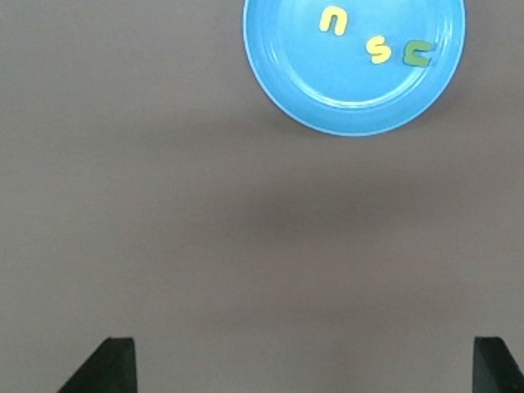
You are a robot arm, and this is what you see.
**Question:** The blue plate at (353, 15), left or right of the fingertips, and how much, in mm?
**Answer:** From here, 20 mm right.

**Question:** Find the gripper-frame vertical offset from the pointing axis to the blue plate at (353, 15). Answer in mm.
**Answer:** It's 138 mm up.

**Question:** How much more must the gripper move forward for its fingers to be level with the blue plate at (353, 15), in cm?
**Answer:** Still 37.5 cm.

